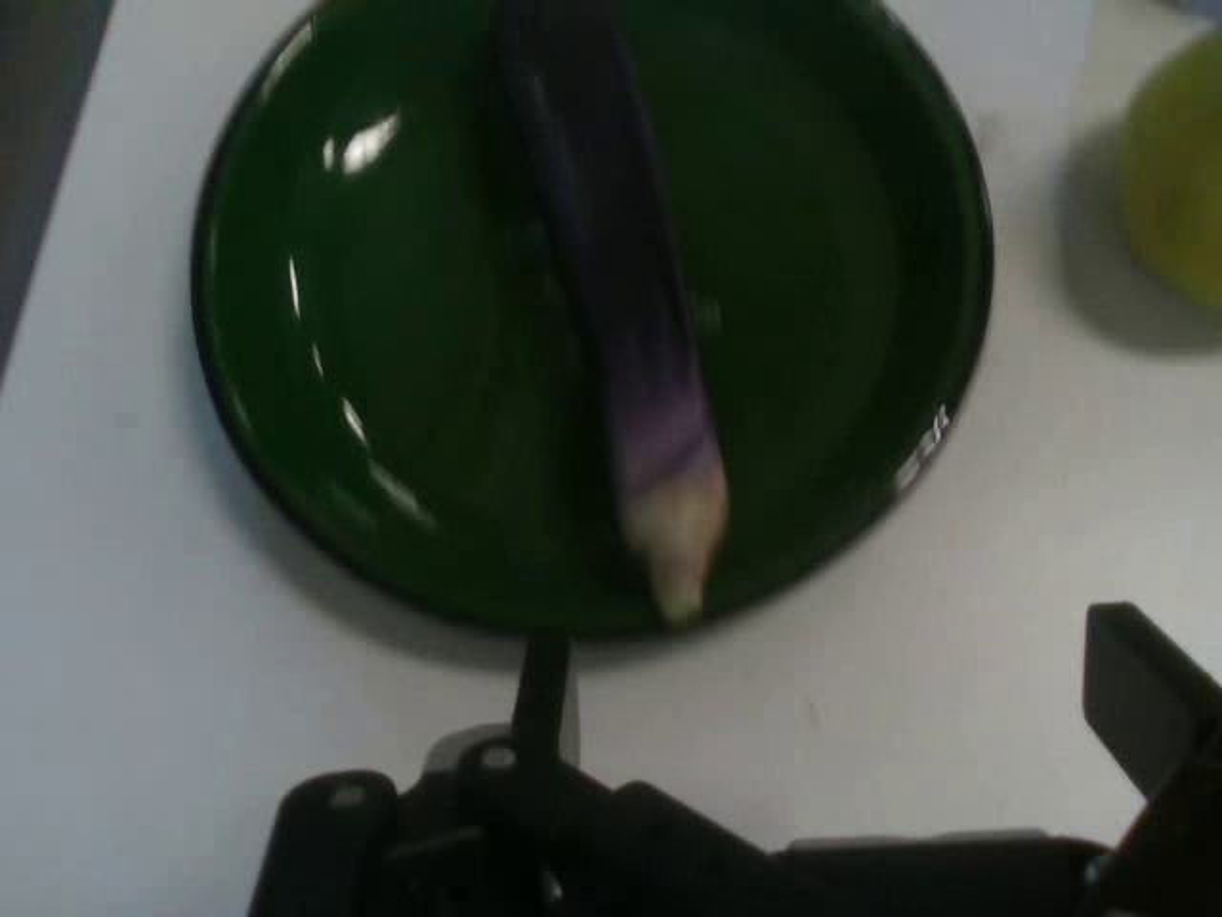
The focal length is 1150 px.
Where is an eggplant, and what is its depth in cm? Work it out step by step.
Location: (621, 325)
Endpoints: (573, 316), (683, 290)
Size in the image = sqrt((683 - 573)^2 + (316 - 290)^2) = 113 px
Actual size: about 3.1 cm
Distance from the camera = focal length * actual size / size in the image = 1150 * 3.1 / 113 = 31.5 cm
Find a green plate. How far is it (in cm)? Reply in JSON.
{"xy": [363, 384], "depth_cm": 33.5}
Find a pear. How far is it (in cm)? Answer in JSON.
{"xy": [1175, 170], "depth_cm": 30.9}
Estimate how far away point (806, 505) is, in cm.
31.0
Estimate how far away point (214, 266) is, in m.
0.330
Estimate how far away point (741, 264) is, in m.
0.345
